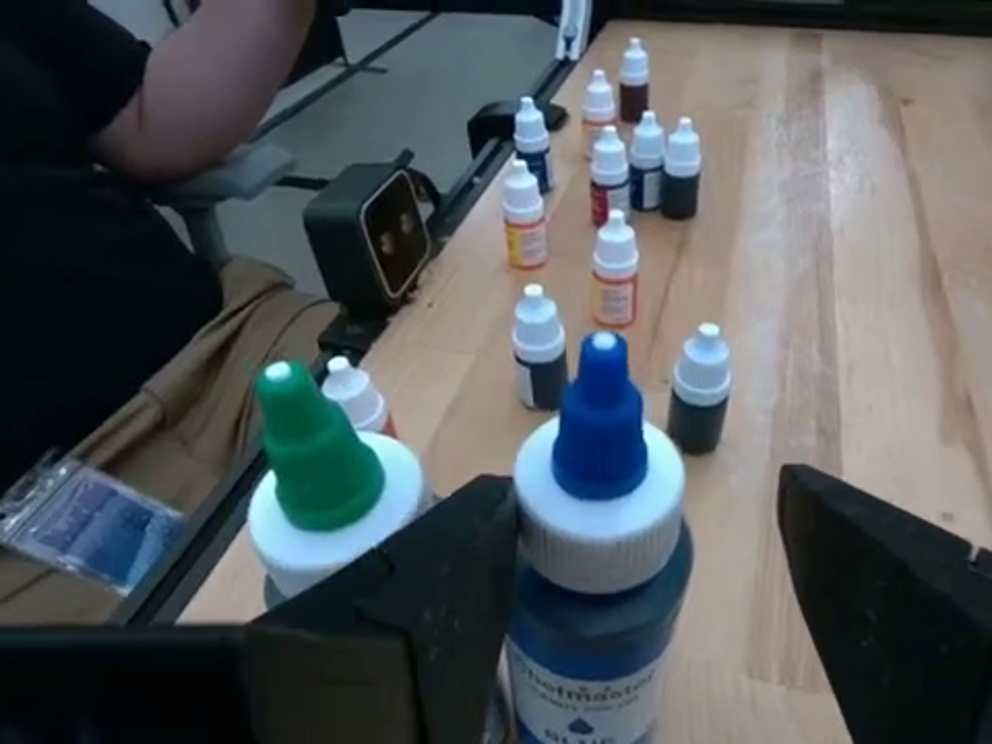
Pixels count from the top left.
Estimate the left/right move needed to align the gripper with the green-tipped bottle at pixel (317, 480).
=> 4.8 cm left
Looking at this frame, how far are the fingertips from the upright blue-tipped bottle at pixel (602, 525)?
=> Roughly 1.5 cm
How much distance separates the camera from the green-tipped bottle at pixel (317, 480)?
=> Roughly 9.3 cm
